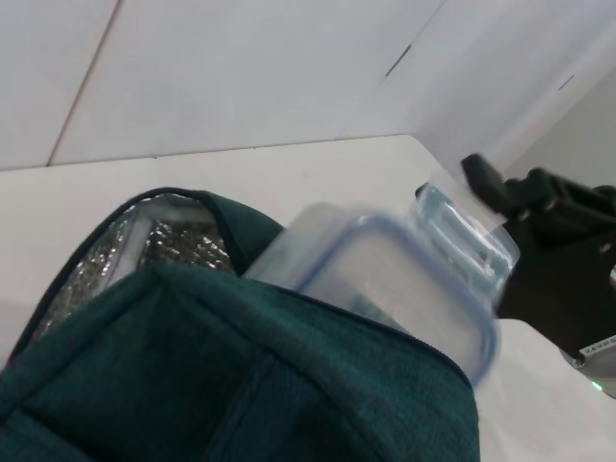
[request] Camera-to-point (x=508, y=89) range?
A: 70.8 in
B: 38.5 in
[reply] B: 38.5 in
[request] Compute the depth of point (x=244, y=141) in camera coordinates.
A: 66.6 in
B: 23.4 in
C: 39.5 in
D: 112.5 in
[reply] B: 23.4 in
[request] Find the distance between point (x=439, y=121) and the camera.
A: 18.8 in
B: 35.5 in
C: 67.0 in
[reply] B: 35.5 in
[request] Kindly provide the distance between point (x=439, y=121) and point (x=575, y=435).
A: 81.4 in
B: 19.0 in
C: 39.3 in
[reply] B: 19.0 in
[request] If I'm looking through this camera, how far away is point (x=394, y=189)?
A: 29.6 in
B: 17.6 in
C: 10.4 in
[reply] A: 29.6 in
